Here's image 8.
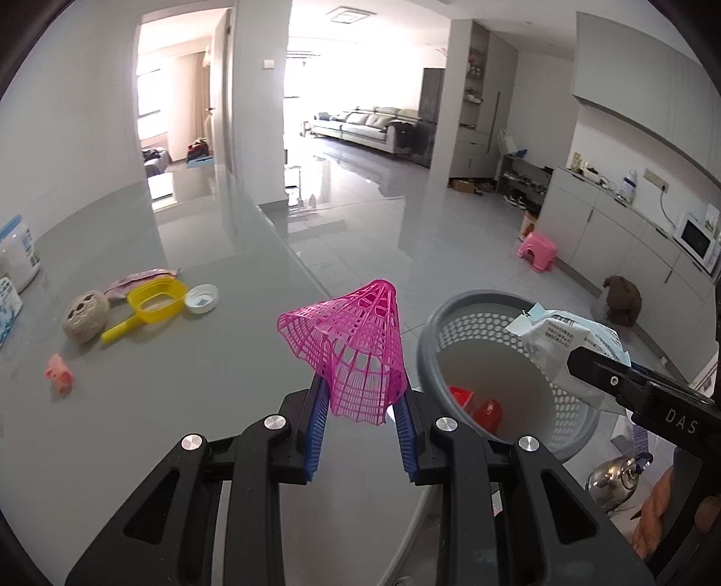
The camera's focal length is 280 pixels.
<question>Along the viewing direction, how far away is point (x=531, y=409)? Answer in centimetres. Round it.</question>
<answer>The z-distance from the camera to point (x=531, y=409) is 37 cm.</answer>
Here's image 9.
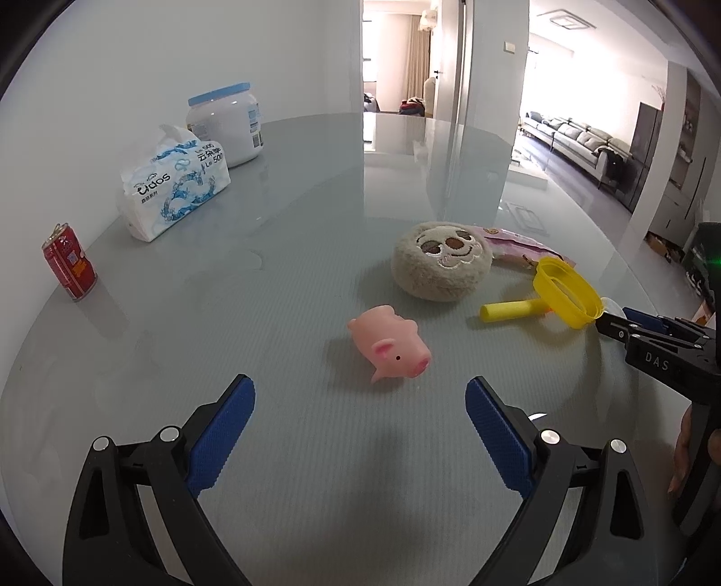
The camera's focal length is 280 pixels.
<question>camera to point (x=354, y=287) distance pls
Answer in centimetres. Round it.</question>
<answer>The camera sees point (x=354, y=287) at a depth of 21 cm.</answer>
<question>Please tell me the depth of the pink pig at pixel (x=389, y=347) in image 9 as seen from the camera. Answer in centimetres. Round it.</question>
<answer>Along the camera's viewing axis, the pink pig at pixel (x=389, y=347) in image 9 is 14 cm out.</answer>
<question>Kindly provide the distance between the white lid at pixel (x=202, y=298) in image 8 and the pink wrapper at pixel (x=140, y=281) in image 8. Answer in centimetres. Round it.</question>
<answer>The pink wrapper at pixel (x=140, y=281) in image 8 lies at a distance from the white lid at pixel (x=202, y=298) in image 8 of about 11 cm.</answer>
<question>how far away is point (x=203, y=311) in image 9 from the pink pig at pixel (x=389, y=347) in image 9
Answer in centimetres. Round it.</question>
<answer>The distance separating the pink pig at pixel (x=389, y=347) in image 9 and point (x=203, y=311) in image 9 is roughly 16 cm.</answer>
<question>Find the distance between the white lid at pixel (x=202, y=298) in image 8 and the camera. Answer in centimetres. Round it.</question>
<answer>The white lid at pixel (x=202, y=298) in image 8 has a depth from the camera of 29 cm.</answer>
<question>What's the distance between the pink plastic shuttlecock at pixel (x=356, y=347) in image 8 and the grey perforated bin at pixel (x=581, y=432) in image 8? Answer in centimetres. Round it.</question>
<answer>The distance of the pink plastic shuttlecock at pixel (x=356, y=347) in image 8 from the grey perforated bin at pixel (x=581, y=432) in image 8 is about 29 cm.</answer>
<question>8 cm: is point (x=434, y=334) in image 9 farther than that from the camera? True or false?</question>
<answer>true</answer>
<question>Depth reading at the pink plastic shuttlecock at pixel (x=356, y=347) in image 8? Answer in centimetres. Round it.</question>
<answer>The range from the camera to the pink plastic shuttlecock at pixel (x=356, y=347) in image 8 is 9 cm.</answer>
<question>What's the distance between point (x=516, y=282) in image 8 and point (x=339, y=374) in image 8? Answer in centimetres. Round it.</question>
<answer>The straight-line distance between point (x=516, y=282) in image 8 and point (x=339, y=374) in image 8 is 194 cm.</answer>
